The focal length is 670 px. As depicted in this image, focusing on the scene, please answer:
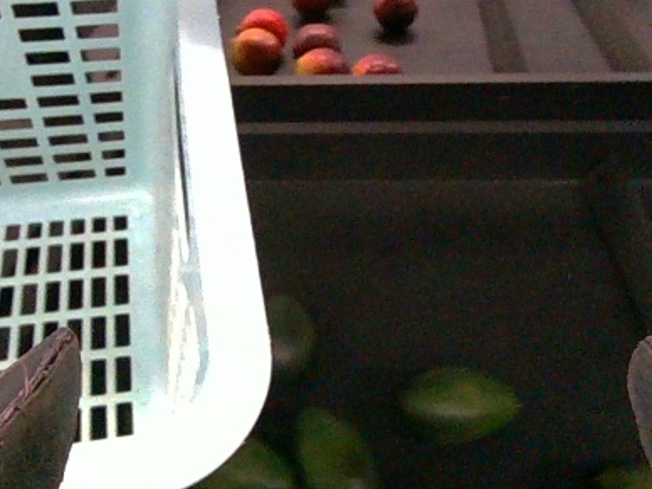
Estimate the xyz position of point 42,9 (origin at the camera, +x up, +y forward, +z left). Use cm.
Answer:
(12.5, 34.3, 15.1)

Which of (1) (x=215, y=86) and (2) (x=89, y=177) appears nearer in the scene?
(1) (x=215, y=86)

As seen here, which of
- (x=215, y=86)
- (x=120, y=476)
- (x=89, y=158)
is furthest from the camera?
(x=89, y=158)

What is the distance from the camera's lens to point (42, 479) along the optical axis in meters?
0.088

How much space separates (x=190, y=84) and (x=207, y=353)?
11.4 centimetres

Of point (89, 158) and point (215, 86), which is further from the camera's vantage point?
point (89, 158)

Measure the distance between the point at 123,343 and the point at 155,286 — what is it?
3.9 cm

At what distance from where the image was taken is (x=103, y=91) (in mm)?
380

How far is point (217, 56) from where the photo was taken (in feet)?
0.869

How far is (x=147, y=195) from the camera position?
43.7 centimetres

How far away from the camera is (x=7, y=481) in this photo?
0.260ft

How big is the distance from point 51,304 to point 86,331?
35 millimetres

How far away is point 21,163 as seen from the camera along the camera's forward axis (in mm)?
411

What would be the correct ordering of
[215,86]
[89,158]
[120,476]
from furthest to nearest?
[89,158], [215,86], [120,476]

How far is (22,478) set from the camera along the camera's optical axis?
8.3cm

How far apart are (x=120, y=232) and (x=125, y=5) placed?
0.479 ft

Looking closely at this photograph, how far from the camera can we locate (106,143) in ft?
1.344

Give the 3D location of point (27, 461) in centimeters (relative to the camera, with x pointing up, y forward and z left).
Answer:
(-2.7, 8.3, 3.7)

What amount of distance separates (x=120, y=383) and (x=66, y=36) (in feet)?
0.633

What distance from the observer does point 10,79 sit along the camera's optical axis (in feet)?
1.196

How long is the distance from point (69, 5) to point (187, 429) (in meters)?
0.254

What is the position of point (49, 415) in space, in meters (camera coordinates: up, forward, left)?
(-0.023, 0.088, 0.036)
